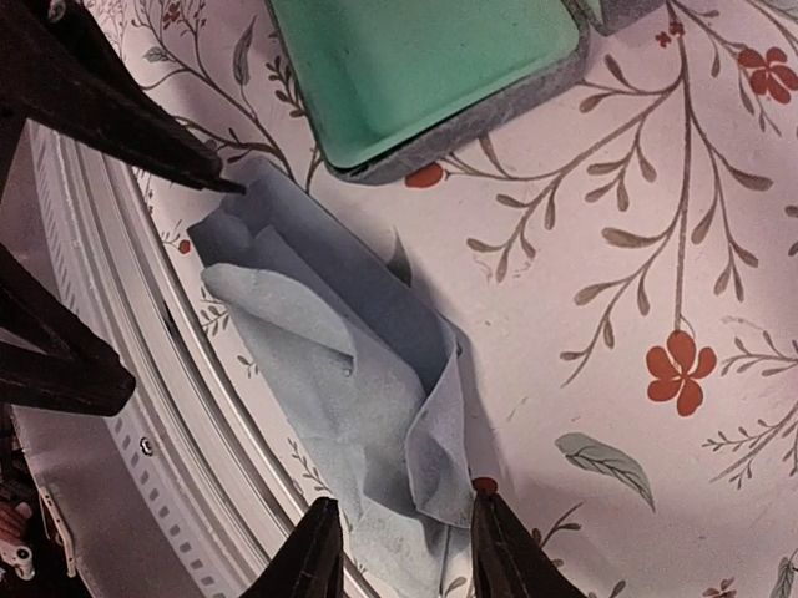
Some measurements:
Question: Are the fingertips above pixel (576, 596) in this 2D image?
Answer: Yes.

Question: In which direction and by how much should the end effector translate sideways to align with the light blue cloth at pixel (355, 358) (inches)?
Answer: 0.5 in to the left to line up with the light blue cloth at pixel (355, 358).

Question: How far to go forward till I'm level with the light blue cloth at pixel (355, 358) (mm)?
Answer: 21 mm more.

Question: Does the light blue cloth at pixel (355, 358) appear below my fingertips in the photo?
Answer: No.

